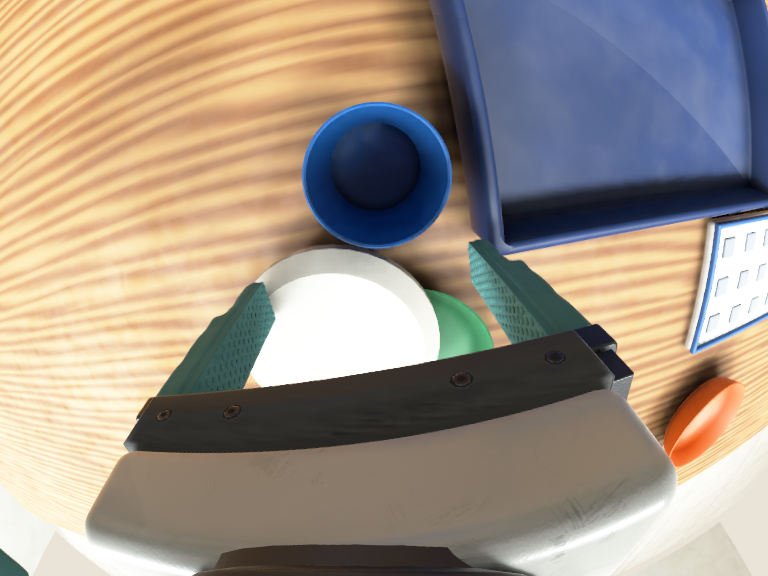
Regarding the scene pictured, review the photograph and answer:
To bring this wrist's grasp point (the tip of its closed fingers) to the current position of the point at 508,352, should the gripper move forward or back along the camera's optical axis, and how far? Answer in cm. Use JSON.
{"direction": "back", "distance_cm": 11.3}

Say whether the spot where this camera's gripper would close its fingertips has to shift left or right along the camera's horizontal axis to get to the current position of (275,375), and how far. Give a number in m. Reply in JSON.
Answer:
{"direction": "left", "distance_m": 0.061}

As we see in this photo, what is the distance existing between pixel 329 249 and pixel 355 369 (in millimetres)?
76

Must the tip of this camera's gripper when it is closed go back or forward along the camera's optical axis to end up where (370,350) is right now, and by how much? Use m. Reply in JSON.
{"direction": "forward", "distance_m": 0.022}

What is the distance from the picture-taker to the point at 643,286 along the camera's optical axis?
26.0 cm

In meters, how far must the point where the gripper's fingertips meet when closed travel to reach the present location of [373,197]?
0.062

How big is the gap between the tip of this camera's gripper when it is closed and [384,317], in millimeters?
26

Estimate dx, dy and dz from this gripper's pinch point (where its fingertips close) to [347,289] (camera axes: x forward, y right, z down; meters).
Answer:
(0.006, -0.011, 0.004)

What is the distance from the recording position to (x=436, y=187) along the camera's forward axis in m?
0.171

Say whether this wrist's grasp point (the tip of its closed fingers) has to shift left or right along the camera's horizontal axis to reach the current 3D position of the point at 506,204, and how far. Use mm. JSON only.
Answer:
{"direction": "right", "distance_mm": 92}

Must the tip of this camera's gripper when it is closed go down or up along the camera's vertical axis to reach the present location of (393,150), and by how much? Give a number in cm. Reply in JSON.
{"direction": "up", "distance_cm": 8.1}

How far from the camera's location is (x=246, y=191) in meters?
0.220

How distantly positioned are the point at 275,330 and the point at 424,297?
0.091 metres

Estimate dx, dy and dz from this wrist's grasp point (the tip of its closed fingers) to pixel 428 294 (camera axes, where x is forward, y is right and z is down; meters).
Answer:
(0.046, 0.038, 0.008)

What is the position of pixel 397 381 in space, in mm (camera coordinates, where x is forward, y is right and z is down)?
(71, 3, 19)

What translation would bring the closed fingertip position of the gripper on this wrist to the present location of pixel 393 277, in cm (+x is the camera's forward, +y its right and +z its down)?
(1.1, 1.4, -0.3)

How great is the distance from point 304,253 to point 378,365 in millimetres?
81

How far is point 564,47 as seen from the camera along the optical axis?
0.582 feet

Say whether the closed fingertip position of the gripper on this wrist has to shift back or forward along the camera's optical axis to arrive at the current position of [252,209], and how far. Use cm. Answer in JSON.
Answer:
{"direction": "forward", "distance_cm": 3.9}

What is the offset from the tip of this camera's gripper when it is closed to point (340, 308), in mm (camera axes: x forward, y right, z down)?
(11, -16, 15)
